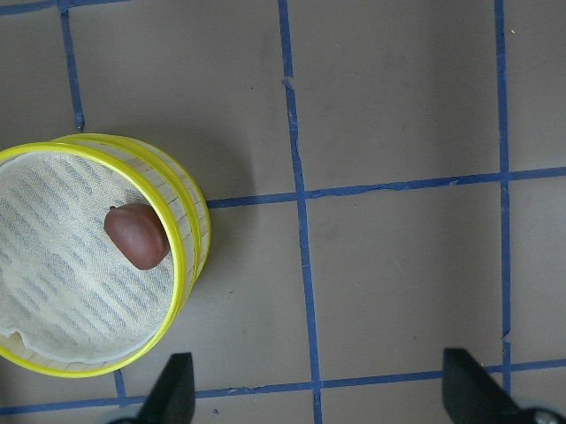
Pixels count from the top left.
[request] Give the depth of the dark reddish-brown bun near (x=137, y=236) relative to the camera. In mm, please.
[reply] 372 mm
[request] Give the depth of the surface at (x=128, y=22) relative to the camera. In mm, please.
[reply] 453 mm
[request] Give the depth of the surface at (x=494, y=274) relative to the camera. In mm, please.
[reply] 489 mm
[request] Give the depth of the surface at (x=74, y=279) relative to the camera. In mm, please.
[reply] 405 mm
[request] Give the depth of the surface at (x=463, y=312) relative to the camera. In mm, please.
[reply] 497 mm
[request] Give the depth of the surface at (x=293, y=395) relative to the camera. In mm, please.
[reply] 515 mm
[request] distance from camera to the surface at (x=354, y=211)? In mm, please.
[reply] 480 mm
